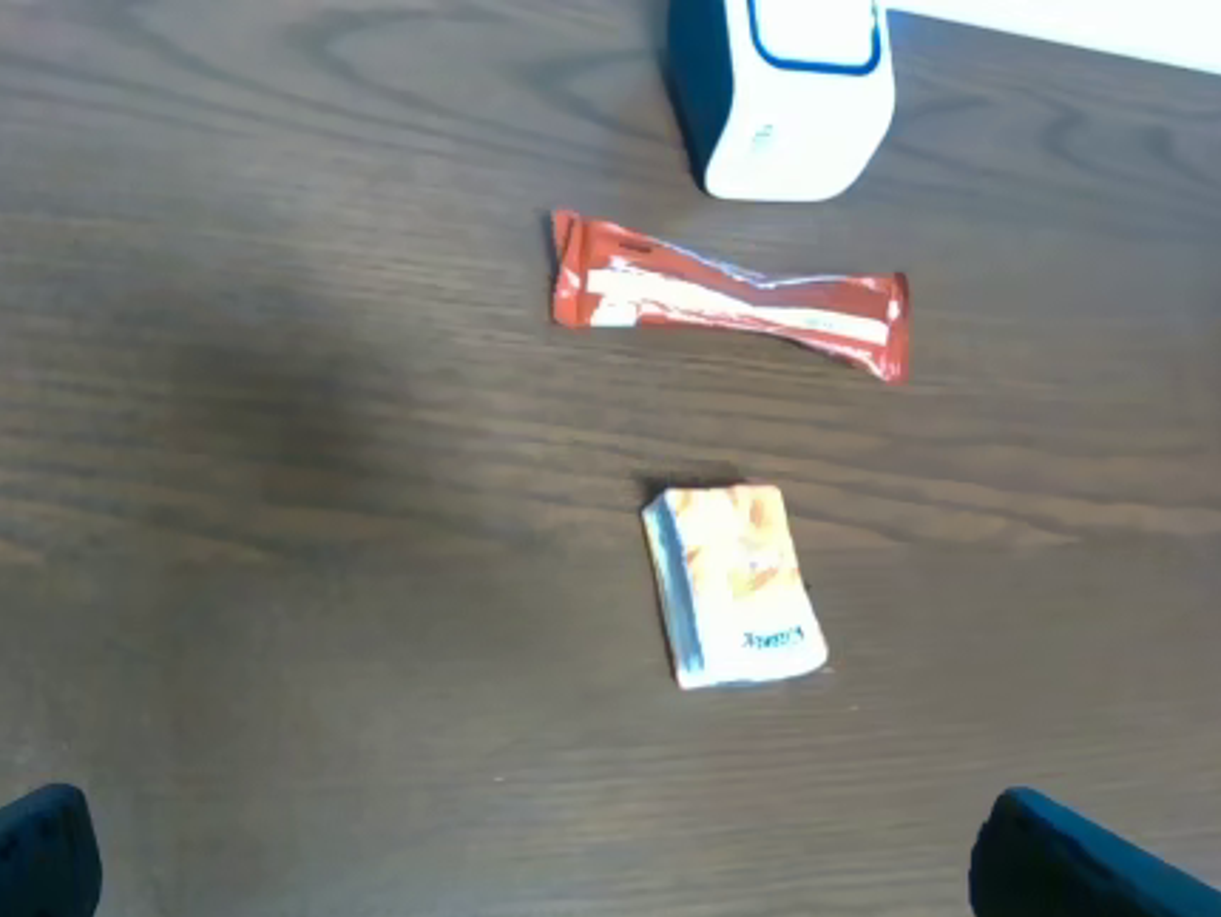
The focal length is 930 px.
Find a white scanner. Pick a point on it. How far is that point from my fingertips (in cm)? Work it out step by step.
Where the fingertips would meet: at (527, 839), depth ≈ 9.5 cm
White scanner: at (776, 61), depth ≈ 40.3 cm
Ahead = object depth - fingertip depth = 40.3 - 9.5 = 30.8 cm
Right of the fingertips ≈ 10.6 cm
Down from the fingertips ≈ -23.2 cm
Distance = sqrt(ahead^2 + right^2 + down^2) = sqrt(30.8^2 + 10.6^2 + (-23.2)^2) = 40.0 cm
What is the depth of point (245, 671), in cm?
30.9
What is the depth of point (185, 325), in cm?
34.8
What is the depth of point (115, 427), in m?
0.326
